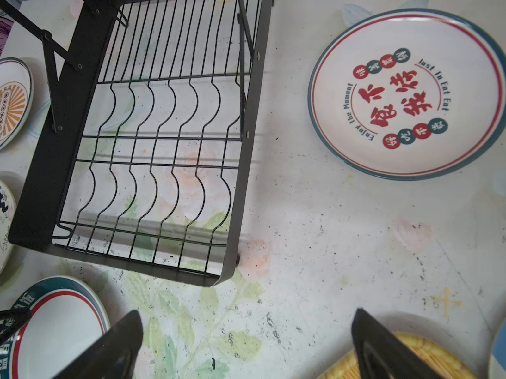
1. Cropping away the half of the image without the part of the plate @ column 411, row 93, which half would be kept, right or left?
Right.
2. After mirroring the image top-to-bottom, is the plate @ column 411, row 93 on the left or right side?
Right.
